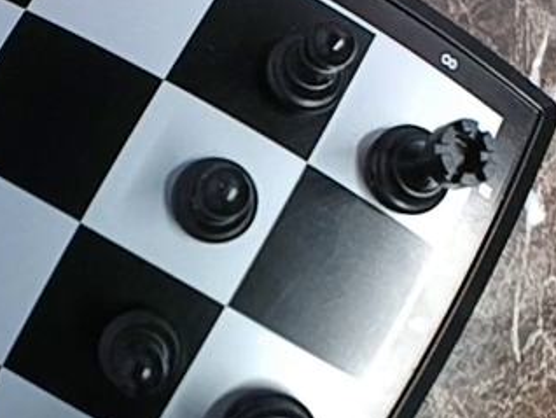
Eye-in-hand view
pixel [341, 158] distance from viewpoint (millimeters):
118
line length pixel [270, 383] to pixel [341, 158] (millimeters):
46
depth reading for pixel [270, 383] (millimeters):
112
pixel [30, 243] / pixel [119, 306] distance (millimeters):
21
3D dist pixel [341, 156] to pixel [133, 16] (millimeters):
49
